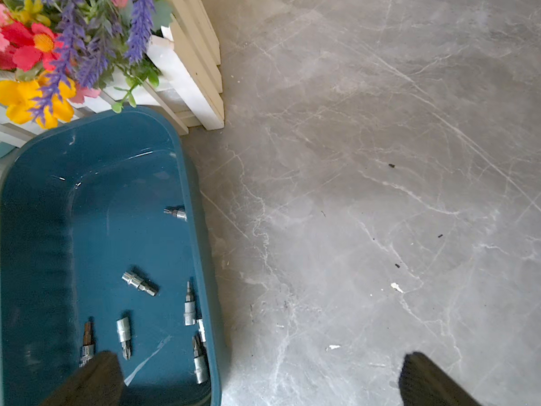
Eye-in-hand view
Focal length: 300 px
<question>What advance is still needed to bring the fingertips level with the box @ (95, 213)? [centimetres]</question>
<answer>The box @ (95, 213) is 19.9 centimetres ahead.</answer>
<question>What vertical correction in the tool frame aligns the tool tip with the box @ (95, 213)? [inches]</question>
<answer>Shift 2.5 inches down.</answer>
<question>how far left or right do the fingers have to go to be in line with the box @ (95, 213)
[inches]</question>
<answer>6.4 inches left or so.</answer>
